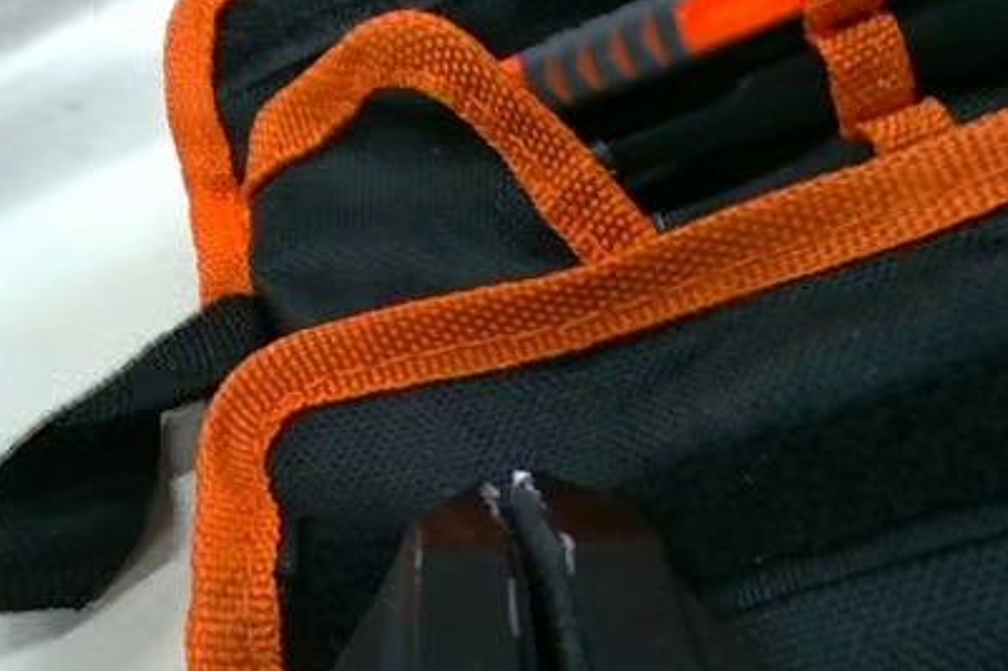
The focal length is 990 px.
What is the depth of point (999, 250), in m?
0.098
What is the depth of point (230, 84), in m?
0.153
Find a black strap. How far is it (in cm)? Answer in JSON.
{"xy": [43, 536], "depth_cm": 12.2}
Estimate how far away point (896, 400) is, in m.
0.092
